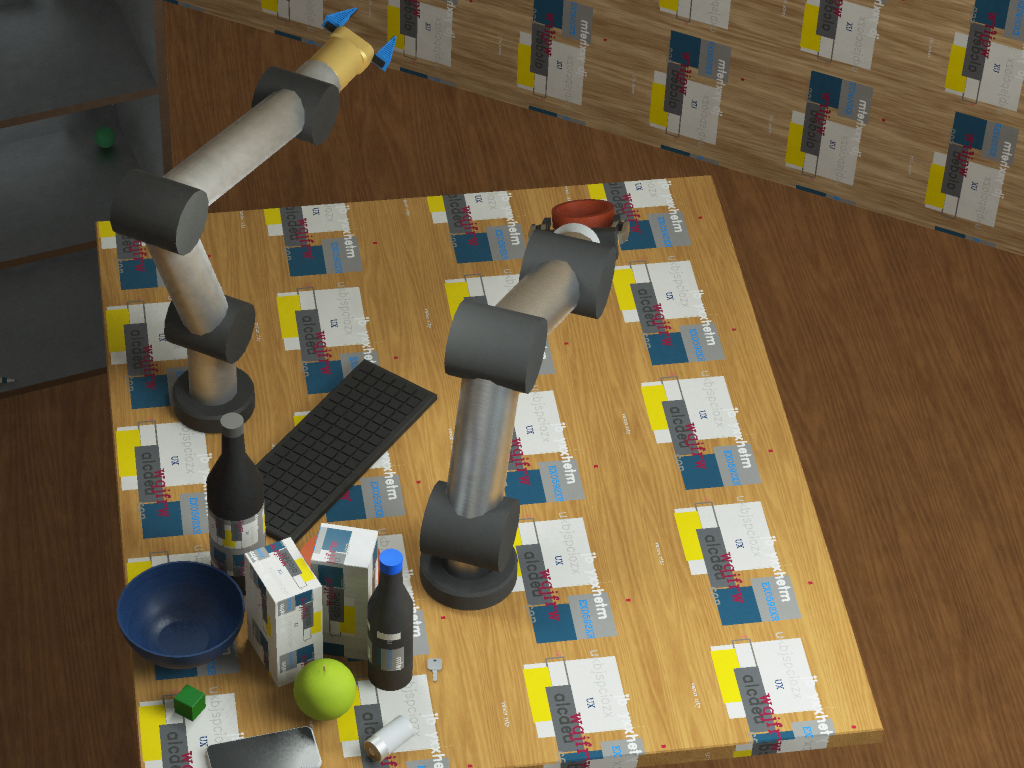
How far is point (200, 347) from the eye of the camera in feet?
13.583

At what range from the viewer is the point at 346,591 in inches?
151.91

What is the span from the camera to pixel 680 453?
4247 millimetres

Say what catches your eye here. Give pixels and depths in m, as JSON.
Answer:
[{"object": "cube", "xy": [189, 702], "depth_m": 3.852}, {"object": "box", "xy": [345, 586], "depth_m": 3.852}]

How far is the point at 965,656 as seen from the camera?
5.135 m

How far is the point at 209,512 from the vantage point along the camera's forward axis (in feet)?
12.923

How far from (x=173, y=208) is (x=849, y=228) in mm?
2380

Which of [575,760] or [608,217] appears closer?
[575,760]

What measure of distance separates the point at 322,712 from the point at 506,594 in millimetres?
339

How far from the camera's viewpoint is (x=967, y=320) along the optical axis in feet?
18.859

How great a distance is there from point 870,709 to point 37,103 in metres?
1.978

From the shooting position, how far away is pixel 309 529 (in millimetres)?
4114

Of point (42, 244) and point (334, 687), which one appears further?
point (42, 244)

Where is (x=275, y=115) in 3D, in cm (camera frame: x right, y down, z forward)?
(-33.1, -37.6, 413.7)

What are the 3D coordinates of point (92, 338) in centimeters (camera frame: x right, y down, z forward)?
(-79.7, -8.6, 560.5)

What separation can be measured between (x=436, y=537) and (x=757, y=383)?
25.38 inches

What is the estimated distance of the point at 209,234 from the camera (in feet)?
14.924

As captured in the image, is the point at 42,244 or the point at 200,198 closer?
the point at 200,198
